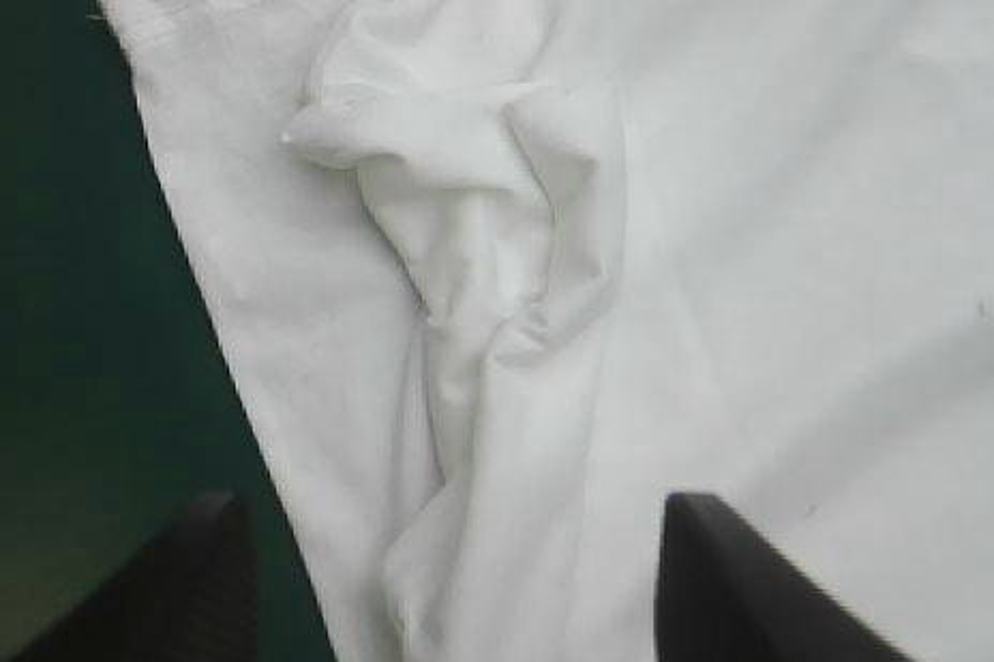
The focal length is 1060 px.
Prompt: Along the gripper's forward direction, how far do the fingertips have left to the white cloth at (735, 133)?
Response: I'd say 223 mm.

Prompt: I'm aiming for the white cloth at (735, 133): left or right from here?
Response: My answer: right.

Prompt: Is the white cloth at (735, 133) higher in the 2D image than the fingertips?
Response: Yes.

